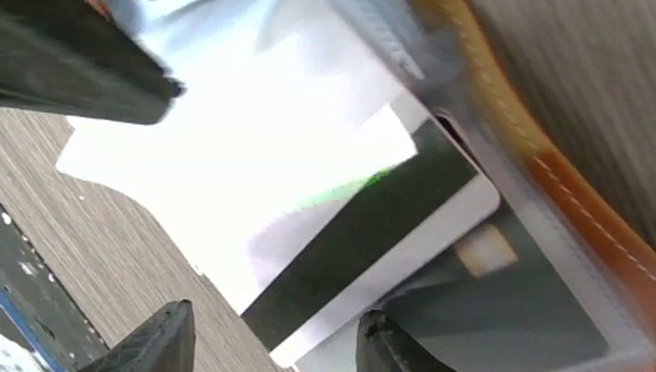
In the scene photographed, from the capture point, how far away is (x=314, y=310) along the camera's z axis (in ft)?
0.490

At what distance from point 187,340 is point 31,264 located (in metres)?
0.168

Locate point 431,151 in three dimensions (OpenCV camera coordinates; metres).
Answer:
(0.018, -0.006, 0.118)

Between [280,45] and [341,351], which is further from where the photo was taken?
[341,351]

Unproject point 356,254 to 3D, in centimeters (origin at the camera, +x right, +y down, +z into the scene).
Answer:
(0.6, 1.5, 13.5)

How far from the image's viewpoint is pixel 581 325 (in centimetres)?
11.9

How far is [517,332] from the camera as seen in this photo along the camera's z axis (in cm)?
12.5

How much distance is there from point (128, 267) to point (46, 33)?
0.521ft

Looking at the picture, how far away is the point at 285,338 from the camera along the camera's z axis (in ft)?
0.522

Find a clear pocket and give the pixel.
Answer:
(541, 316)

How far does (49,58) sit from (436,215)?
0.072m

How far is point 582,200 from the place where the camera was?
0.386 feet

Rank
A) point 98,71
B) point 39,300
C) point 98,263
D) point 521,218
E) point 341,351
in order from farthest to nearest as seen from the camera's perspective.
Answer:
point 39,300, point 98,263, point 341,351, point 521,218, point 98,71

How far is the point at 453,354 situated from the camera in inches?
5.26

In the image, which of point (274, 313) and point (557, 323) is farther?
point (274, 313)

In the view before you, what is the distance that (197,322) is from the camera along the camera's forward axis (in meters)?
0.224

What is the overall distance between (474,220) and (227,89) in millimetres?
56

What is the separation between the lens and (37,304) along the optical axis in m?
0.288
